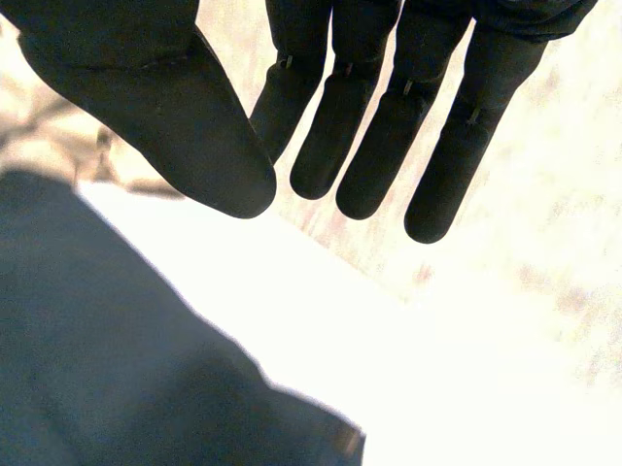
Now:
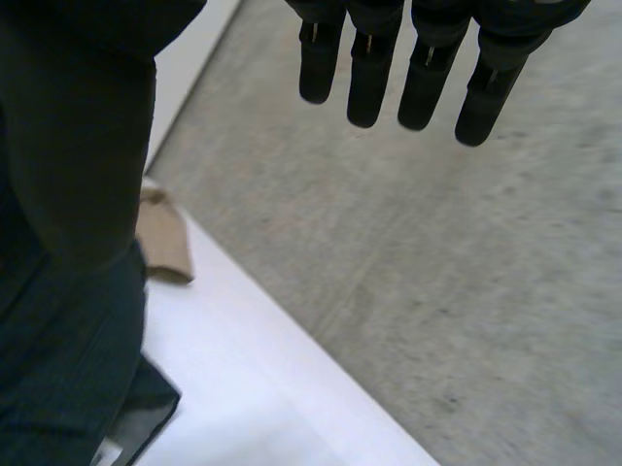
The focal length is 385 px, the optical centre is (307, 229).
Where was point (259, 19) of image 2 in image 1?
out of view
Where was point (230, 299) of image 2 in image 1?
[222, 219]
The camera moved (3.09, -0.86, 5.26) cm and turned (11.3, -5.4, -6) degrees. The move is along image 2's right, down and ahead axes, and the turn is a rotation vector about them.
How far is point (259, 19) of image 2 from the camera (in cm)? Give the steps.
In image 1: out of view, so can't triangulate
Depth by eye ≈ 79.4 cm
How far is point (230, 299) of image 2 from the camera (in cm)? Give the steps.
In image 1: (222, 219)
Lens distortion: small
Without the rotation = (222, 219) rotated by (-11.3, 5.4, 6) degrees = (256, 288)
Parallax in x = 256 - 230 = 26 px
Pixels from centre = 256 - 307 = -51 px
Depth = (focal length × move right - pixels from centre × move ahead) / parallax = (385 × 3.09 - (-51) × 5.26) / 26 = (1189.65 - (-268.26)) / 26 = 1457.91 / 26 = 56.1 cm
